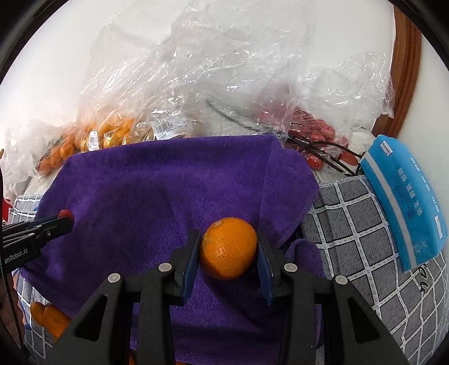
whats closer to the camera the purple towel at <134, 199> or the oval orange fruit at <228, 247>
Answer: the oval orange fruit
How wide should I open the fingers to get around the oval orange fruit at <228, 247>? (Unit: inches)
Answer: approx. 1.3 in
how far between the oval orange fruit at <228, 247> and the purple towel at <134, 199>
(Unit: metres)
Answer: approx. 0.139 m
